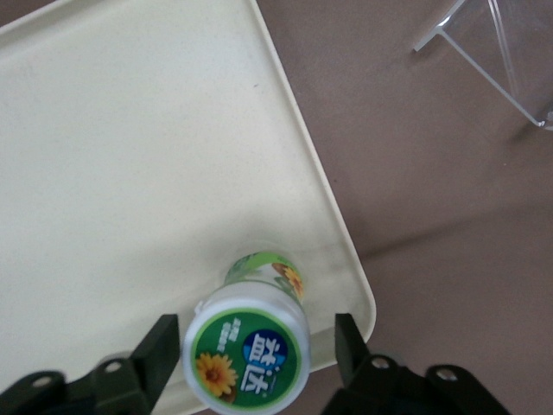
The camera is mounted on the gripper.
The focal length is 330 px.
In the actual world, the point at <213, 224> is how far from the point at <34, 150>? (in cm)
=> 12.7 centimeters
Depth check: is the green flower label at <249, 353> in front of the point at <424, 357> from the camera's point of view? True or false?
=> true
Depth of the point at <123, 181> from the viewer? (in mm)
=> 215 millimeters
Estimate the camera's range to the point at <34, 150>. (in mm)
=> 216 millimeters
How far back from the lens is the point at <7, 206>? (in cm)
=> 22.1 centimeters
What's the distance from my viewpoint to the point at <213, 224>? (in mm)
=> 215 millimeters
